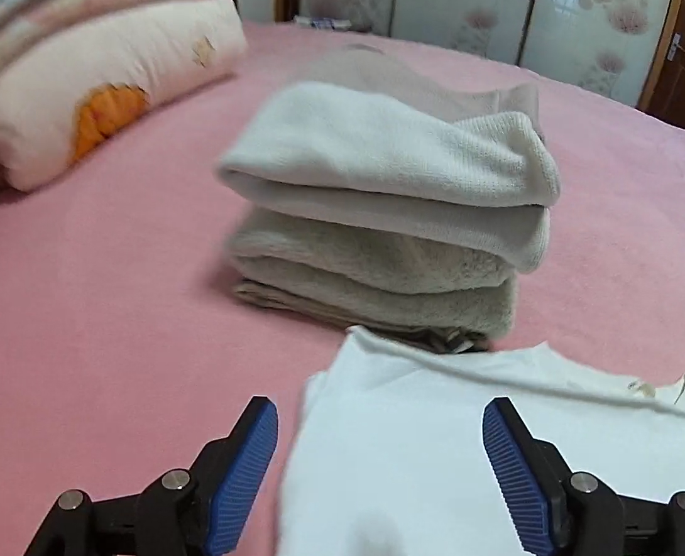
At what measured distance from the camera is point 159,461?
21.2 centimetres

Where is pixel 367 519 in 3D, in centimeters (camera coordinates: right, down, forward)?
(1.2, 13.9, 19.2)

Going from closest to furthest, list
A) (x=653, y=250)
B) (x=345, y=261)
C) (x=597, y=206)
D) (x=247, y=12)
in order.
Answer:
(x=345, y=261) < (x=653, y=250) < (x=597, y=206) < (x=247, y=12)

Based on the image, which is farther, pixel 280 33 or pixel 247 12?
pixel 247 12

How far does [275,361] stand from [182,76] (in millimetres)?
651

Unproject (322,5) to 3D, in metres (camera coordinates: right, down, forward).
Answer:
(-0.149, -1.577, 1.832)

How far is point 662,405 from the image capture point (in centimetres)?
22.5

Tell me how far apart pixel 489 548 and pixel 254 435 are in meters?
0.18

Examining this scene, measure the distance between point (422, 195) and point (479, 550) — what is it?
0.22 meters

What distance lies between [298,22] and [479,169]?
191.4 cm

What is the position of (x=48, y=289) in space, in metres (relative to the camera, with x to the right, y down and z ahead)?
(-0.307, 0.005, 0.316)

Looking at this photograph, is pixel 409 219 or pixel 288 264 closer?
pixel 409 219

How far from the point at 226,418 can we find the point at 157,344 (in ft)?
0.30

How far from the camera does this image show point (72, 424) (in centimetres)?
22.2

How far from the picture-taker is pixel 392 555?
176mm

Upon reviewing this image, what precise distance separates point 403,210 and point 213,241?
0.21 meters

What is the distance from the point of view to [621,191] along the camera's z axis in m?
0.51

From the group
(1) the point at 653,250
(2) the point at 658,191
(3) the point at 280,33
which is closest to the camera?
(1) the point at 653,250

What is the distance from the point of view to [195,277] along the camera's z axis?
33.5 centimetres

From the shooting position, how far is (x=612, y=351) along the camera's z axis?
0.933ft

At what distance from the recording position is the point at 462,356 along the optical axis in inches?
10.82

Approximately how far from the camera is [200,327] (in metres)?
0.29
